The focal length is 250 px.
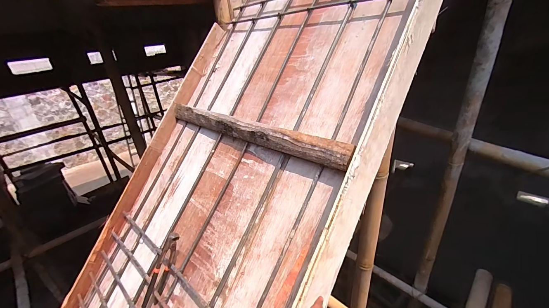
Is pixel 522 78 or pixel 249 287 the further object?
pixel 522 78

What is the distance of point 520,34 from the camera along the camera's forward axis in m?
1.623

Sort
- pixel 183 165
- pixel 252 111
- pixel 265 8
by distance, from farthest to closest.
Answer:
pixel 265 8 > pixel 183 165 > pixel 252 111

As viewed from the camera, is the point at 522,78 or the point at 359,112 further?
the point at 522,78

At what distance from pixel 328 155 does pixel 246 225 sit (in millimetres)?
288

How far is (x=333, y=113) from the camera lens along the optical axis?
25.03 inches

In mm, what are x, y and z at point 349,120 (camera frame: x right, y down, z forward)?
(182, -83, 599)

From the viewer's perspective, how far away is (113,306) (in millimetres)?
842

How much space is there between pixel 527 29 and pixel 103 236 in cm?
263.3

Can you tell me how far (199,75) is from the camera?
43.49 inches

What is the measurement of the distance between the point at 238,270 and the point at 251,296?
0.069 m

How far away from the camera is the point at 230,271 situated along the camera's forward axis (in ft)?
2.034

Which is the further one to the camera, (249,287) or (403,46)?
(249,287)

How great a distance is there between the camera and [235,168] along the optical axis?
0.755 meters

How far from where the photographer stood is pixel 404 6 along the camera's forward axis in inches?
25.31

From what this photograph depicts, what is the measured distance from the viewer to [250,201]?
676 millimetres

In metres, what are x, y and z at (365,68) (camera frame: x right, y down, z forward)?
(0.232, -0.219, 0.625)

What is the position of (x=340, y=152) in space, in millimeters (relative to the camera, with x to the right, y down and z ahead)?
(142, -4, 526)

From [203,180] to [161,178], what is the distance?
0.256 metres

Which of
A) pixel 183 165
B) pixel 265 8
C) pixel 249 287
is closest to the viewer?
pixel 249 287

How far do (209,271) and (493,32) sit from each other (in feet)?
4.397

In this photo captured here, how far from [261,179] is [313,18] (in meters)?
0.570

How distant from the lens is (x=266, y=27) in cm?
102.4
